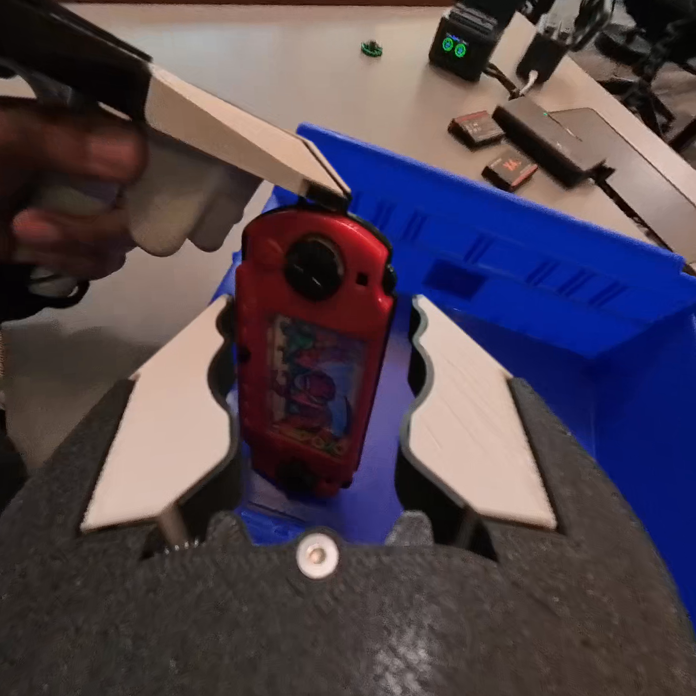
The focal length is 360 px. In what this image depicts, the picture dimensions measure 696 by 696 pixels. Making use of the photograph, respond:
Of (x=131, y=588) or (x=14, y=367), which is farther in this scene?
(x=14, y=367)

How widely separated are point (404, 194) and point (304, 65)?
0.316 m

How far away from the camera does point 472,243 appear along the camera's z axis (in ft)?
0.794

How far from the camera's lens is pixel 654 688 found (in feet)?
0.157

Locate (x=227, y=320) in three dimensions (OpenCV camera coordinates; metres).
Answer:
(-0.041, -0.010, 0.118)

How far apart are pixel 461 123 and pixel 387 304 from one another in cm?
38.1

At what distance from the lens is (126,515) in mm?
60

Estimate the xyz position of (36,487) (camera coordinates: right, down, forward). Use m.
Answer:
(-0.057, 0.025, 0.063)

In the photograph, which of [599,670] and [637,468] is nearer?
[599,670]

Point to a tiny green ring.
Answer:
(372, 48)

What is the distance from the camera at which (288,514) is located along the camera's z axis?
208 millimetres

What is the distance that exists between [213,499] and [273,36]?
1.811 feet

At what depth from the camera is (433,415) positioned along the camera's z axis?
8.3 cm

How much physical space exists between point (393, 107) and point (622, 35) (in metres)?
3.231

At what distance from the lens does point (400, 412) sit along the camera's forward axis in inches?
9.81

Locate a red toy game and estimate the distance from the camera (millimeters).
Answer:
(313, 348), 135 millimeters

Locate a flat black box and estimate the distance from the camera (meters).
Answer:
(547, 146), 0.400 meters

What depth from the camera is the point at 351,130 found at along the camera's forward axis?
14.72 inches

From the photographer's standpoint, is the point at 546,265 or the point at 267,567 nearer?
the point at 267,567

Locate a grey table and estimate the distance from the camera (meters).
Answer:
(271, 63), 0.395 meters

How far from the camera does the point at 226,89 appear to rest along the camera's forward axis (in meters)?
0.359
